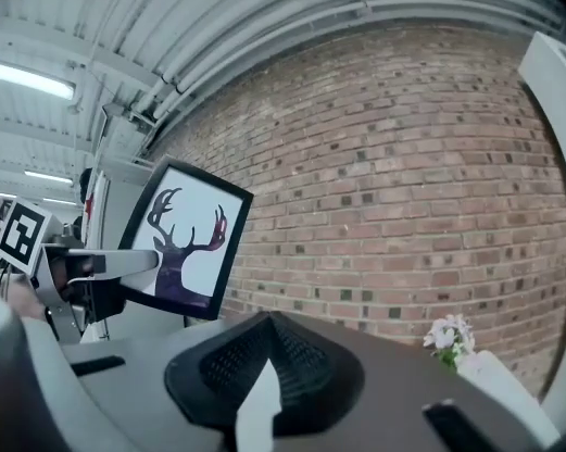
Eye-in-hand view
[INFO] pixel (251, 102) observed depth: 93.5 centimeters
[INFO] shallower of pixel (166, 100) and pixel (177, 170): Pixel (177, 170)
[INFO] point-to-point distance pixel (177, 170)–pixel (251, 102): 105.9 centimeters
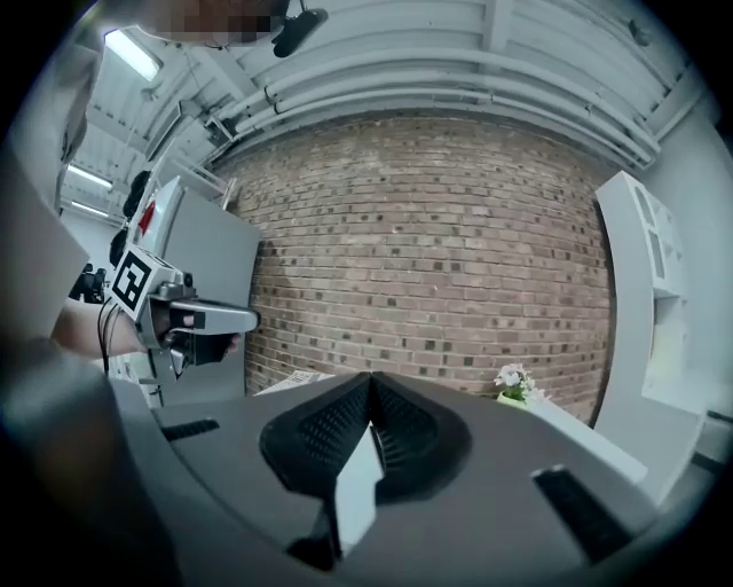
[INFO] pixel (290, 139) observed depth: 111.2 centimeters
[INFO] shallower of pixel (211, 260) and pixel (257, 154): Pixel (211, 260)
[INFO] point-to-point distance pixel (290, 139)–pixel (257, 154): 39.2 centimeters
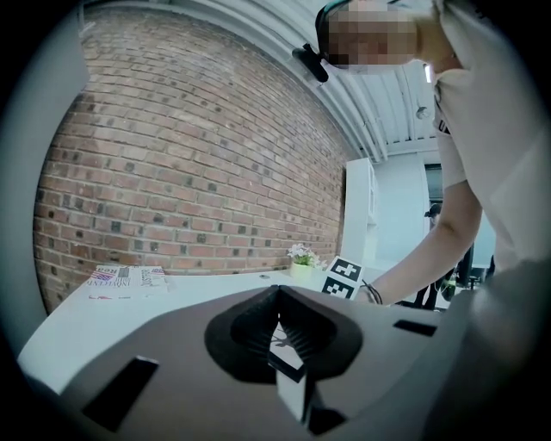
[INFO] pixel (167, 204) observed depth: 43.8 centimeters
[INFO] shallower of pixel (207, 270) and pixel (272, 127): Pixel (207, 270)
[INFO] point-to-point distance pixel (274, 215)–pixel (379, 132): 201.8 centimeters
